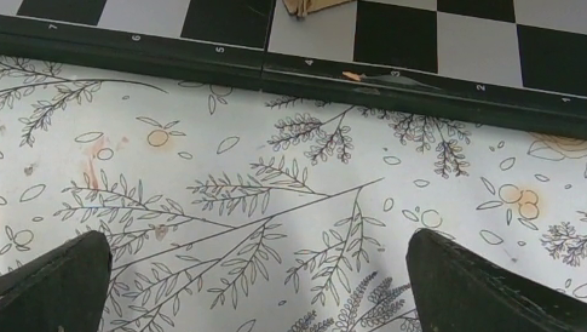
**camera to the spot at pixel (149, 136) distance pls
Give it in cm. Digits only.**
21.7

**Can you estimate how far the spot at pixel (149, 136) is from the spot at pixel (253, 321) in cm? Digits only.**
8.8

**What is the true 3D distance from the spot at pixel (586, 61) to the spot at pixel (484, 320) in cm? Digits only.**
17.6

